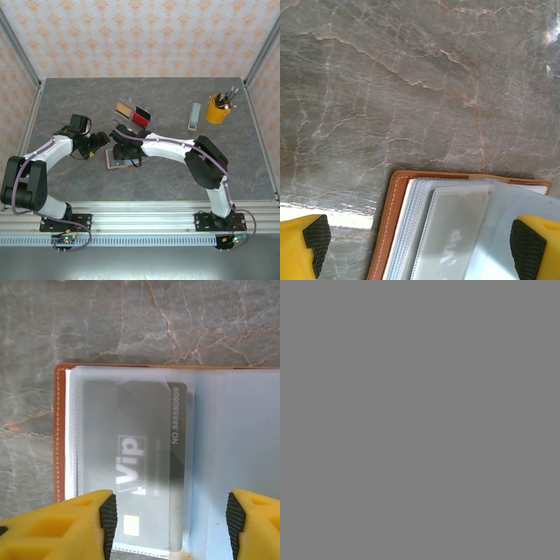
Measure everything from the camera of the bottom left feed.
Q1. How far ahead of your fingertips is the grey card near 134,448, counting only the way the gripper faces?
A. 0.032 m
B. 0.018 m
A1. A

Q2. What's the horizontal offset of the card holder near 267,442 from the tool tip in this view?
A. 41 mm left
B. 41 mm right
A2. B

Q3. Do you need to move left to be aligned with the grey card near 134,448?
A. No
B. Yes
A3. B

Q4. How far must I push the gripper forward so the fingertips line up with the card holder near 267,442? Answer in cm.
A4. 1.8 cm

